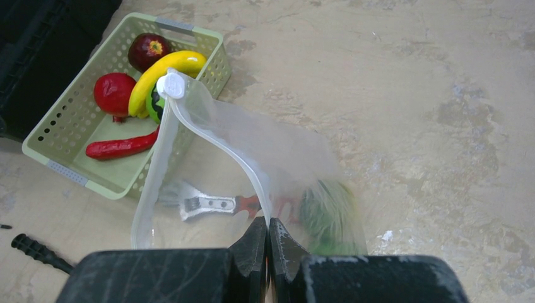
how far away is the dark red fruit located at 151,47 from the camera in this shot
(Unit: millimetres) Leave out the unit.
464
Tell me the width of the dark red fruit located at 151,47 in the real world. (Unit: millimetres) Leave out the unit.
78
How much is the distance from the dark red fruit located at 151,47 to the pale green basket located at 75,125? (Unit: millimetres) Leave out the unit.
190
Estimate the camera's range to the pale green basket. (Unit: millimetres) Leave out the unit.
469
